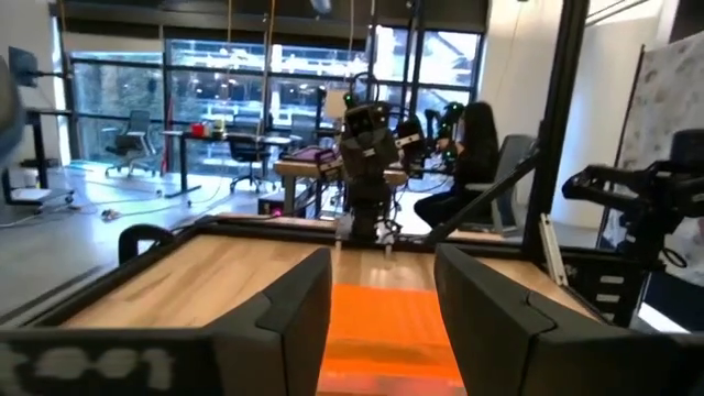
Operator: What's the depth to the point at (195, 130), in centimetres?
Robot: 425.8 cm
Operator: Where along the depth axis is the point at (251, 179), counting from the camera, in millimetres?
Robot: 4353 mm
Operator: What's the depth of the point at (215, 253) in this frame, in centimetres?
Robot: 67.8 cm
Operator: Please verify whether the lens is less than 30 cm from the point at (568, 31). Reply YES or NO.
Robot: NO
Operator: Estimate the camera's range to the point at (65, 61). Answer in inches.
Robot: 178.3 in
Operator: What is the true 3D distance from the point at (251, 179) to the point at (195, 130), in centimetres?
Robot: 88.3 cm
